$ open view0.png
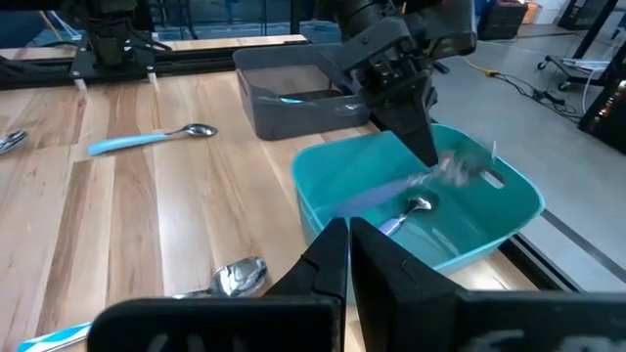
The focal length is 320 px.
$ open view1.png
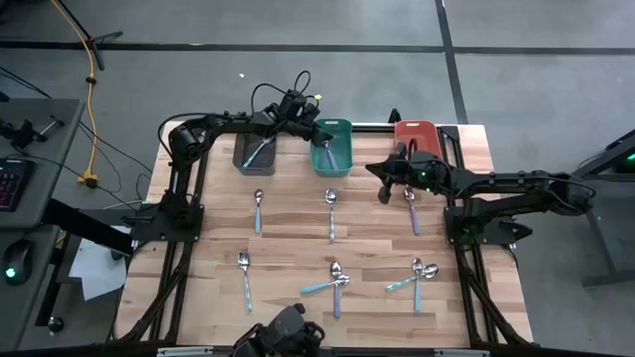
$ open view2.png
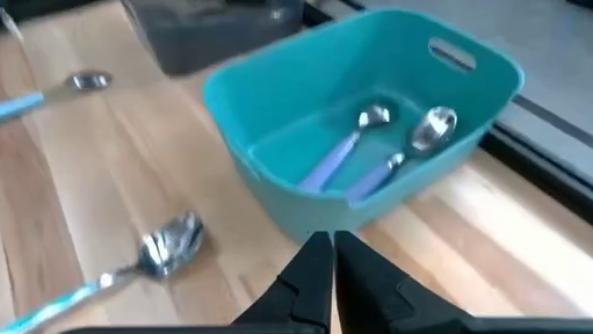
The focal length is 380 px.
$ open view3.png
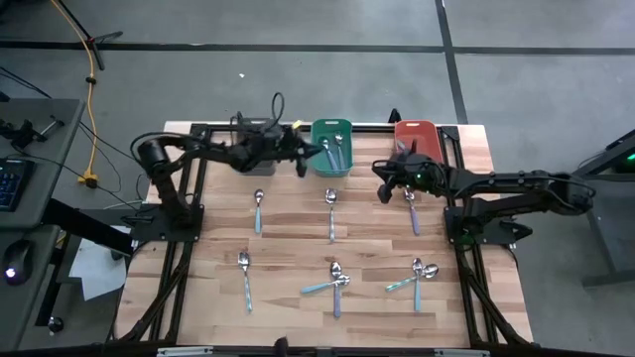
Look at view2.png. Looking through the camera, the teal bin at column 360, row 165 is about 31.3 centimetres away.
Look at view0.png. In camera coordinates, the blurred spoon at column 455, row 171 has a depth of 35.9 centimetres.
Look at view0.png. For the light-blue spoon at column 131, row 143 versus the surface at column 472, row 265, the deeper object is the light-blue spoon at column 131, row 143.
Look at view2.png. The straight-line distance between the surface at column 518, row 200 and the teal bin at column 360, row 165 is 12.3 centimetres.
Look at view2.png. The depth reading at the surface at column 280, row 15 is 43.2 centimetres.
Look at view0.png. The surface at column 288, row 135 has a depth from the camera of 44.3 centimetres.
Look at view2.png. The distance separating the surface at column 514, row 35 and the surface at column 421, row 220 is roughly 225.4 centimetres.
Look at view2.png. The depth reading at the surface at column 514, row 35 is 208.4 centimetres.
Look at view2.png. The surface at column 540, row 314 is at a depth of 22.6 centimetres.
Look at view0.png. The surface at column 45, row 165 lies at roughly 36.7 centimetres from the camera.
